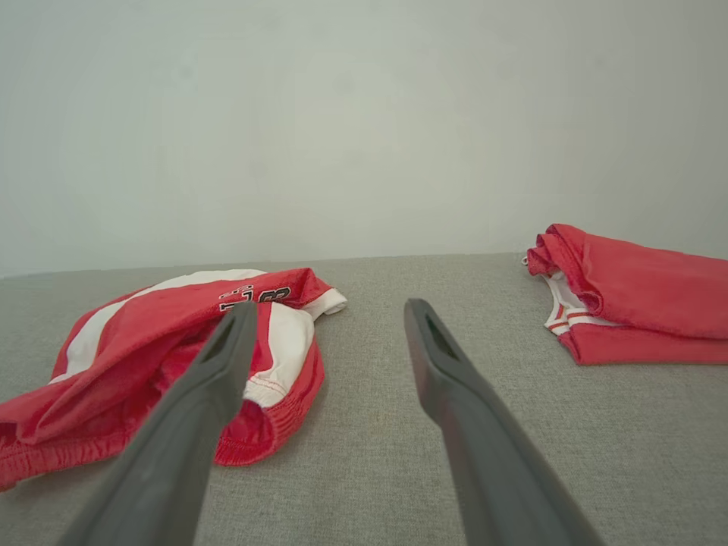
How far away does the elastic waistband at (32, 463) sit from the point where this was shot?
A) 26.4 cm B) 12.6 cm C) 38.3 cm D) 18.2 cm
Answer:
D) 18.2 cm
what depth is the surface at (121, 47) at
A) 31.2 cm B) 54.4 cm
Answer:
B) 54.4 cm
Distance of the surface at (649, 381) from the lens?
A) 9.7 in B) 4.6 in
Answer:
A) 9.7 in
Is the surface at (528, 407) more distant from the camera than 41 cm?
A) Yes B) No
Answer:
B) No
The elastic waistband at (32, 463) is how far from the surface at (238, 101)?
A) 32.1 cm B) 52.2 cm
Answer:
B) 52.2 cm
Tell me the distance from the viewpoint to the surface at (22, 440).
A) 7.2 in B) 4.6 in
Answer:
A) 7.2 in
